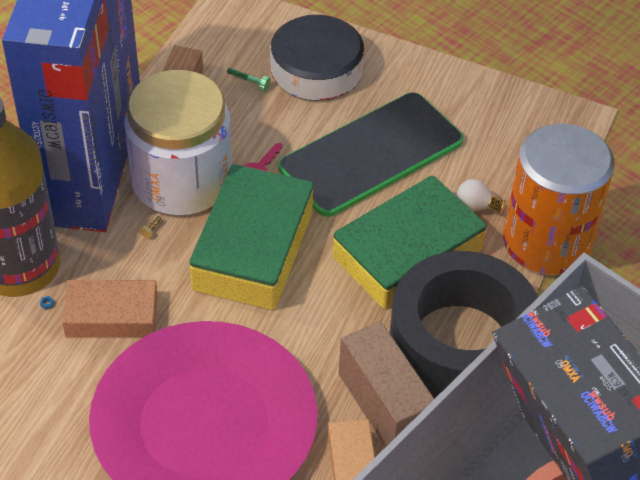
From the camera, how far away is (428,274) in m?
1.093

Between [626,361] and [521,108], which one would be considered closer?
[626,361]

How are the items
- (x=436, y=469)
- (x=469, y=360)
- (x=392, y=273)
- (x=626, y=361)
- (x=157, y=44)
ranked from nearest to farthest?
(x=626, y=361), (x=436, y=469), (x=469, y=360), (x=392, y=273), (x=157, y=44)

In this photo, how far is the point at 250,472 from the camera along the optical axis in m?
1.024

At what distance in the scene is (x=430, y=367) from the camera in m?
1.049

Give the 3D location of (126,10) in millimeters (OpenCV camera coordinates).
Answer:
(-159, -189, 1158)

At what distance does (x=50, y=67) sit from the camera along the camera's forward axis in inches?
40.51

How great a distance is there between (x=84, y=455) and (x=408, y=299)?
27.0cm

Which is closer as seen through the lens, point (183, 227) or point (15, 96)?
point (15, 96)

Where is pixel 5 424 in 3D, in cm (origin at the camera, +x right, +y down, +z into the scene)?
(-23.6, 13.8, 105.5)

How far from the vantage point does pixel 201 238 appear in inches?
44.20

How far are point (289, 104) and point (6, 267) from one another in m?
0.313

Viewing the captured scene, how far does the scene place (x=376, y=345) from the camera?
104.7 cm

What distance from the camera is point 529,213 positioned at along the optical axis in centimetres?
110.8

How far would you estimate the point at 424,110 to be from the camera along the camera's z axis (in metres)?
1.261

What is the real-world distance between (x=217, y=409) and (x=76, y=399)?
0.108 metres

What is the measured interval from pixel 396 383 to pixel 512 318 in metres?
0.122
